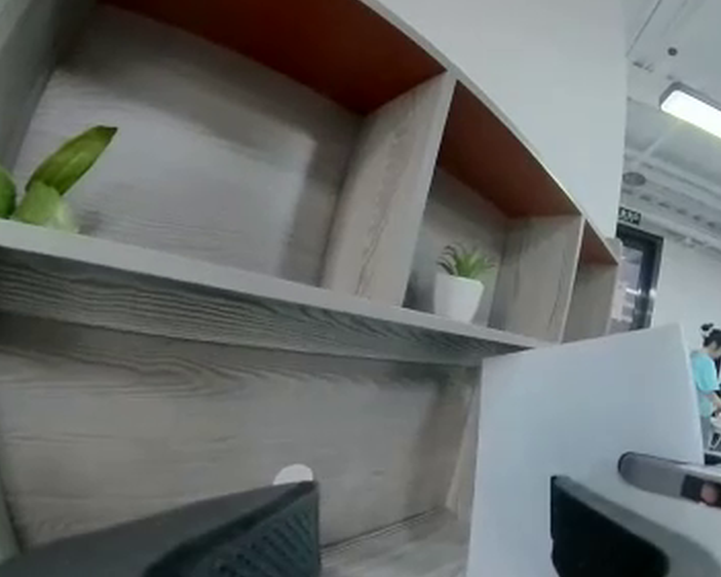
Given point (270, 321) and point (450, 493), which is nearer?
point (270, 321)

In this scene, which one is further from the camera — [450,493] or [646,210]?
[646,210]

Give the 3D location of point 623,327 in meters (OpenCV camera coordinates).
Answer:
(2.975, 0.370, 2.719)

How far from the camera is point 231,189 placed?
0.947 ft

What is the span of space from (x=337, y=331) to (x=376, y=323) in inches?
1.92

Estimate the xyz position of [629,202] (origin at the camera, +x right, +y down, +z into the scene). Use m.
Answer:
(2.812, -1.055, 2.543)

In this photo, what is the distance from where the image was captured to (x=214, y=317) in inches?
10.73

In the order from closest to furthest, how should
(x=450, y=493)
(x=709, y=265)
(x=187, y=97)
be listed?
(x=187, y=97) → (x=450, y=493) → (x=709, y=265)

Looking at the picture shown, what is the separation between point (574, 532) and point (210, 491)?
350 mm

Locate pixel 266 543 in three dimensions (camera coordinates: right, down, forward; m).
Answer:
(-0.024, 0.055, 0.056)

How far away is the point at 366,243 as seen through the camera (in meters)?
0.271

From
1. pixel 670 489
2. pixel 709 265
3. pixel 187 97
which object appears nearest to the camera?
pixel 670 489

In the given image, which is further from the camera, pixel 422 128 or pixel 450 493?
pixel 450 493

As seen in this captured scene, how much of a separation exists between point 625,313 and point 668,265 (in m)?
0.828

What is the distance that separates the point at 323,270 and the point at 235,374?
138 mm

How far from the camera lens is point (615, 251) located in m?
0.526

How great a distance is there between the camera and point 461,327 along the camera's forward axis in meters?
0.266

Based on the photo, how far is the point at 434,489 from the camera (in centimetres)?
45.8

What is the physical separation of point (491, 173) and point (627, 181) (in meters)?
2.628

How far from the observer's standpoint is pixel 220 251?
289mm

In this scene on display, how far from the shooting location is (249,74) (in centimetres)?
28.2

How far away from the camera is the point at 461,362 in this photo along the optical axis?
1.476ft

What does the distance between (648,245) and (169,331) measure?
435.2cm
